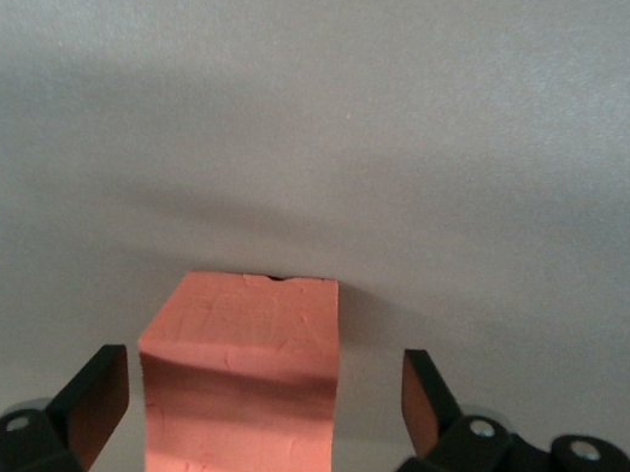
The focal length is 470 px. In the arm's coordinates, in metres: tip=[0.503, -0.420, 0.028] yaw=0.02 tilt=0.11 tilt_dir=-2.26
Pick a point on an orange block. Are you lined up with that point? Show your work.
Orange block: at (241, 376)
Where the gripper would land: (266, 375)
Gap right in the picture ≈ -0.002 m
Gap up in the picture ≈ 0.017 m
Picture right, in the arm's axes = (cos(yaw), sin(yaw)) = (cos(0.02), sin(0.02)) = (1.000, 0.020)
Picture up, in the arm's axes = (-sin(yaw), cos(yaw)) = (-0.020, 1.000)
Move = gap right * picture right + gap up * picture up = -0.002 * (1.000, 0.020) + 0.017 * (-0.020, 1.000) = (-0.002, 0.017) m
Goal = tip + move = (0.503, -0.420) + (-0.002, 0.017) = (0.501, -0.403) m
Length of the move = sqrt((-0.002)^2 + 0.017^2) = 0.017 m
Lined up (within 0.02 m)? 0.017 < 0.02, so yes
